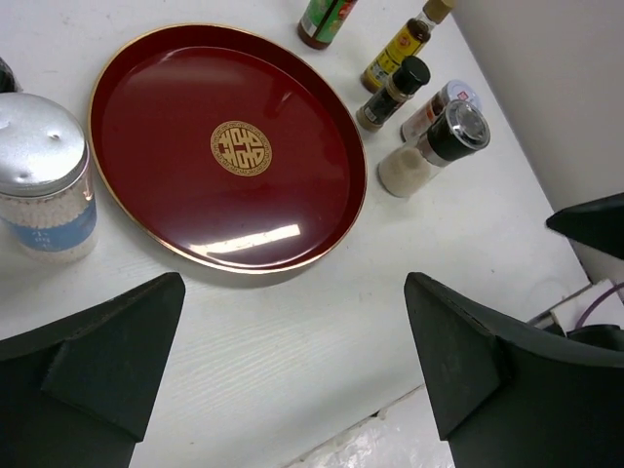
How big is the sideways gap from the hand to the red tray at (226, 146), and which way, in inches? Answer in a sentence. Relative to the jaws, the side-to-side position of the red tray at (226, 146) is 3.2 in to the left.
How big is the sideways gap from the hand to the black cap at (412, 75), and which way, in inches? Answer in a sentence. Relative to the jaws, the side-to-side position of the black cap at (412, 75) is 5.1 in to the right.
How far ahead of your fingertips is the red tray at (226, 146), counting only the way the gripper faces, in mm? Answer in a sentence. For the fingertips to be even with the red tray at (226, 146), the arm must advance 262 mm.
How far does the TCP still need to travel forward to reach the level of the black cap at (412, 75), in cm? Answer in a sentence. Ignoring sideways offset, the black cap at (412, 75) is ahead of the fingertips along the gripper's axis by 34.2 cm.
